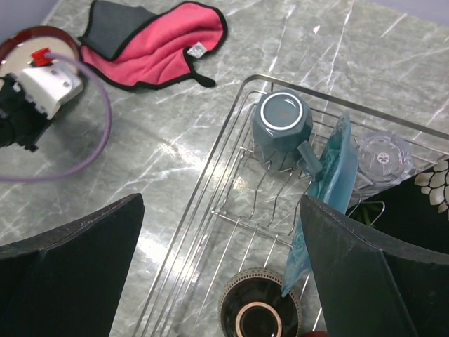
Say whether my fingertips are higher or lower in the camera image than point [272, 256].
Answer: higher
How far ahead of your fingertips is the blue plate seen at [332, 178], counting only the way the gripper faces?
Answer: 5.2 cm
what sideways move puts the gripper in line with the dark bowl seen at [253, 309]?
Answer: 3.3 cm to the right
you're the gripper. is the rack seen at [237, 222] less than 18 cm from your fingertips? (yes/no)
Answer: no
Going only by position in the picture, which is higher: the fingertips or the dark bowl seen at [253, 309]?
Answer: the fingertips
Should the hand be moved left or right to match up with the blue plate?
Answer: right
